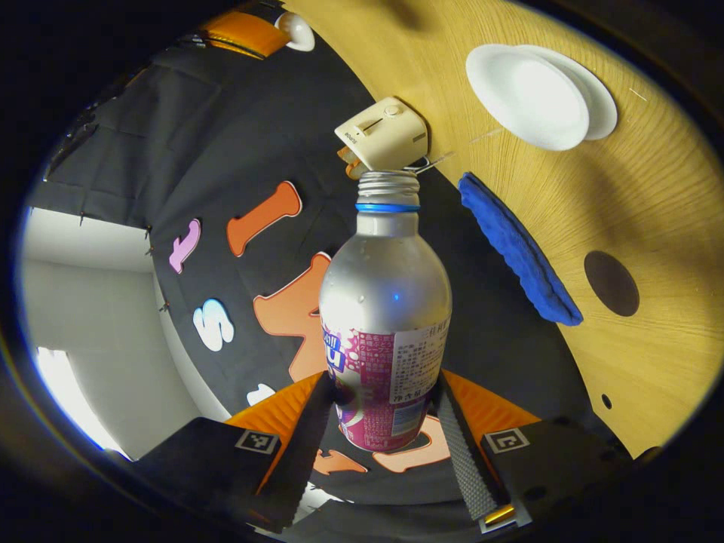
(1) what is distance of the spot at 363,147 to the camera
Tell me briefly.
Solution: Depth: 0.401 m.
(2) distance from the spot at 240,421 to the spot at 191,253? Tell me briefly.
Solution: 1.048 m
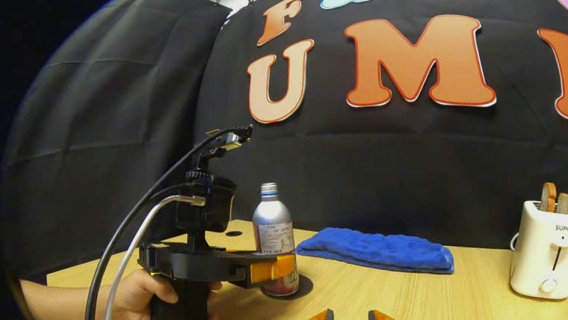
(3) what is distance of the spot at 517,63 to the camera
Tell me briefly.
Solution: Depth: 0.307 m.
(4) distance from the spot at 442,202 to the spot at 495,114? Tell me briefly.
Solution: 0.279 m
